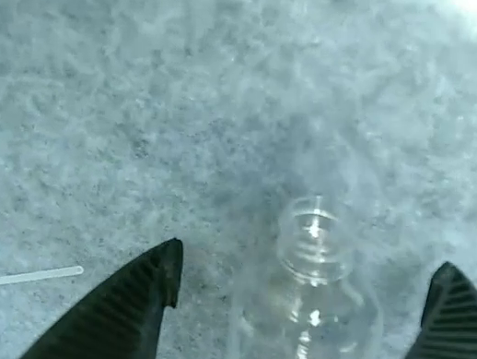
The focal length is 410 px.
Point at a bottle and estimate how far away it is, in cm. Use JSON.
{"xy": [307, 321], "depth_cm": 14.0}
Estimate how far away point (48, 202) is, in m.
0.146
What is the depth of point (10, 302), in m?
0.179
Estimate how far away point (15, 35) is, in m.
0.117
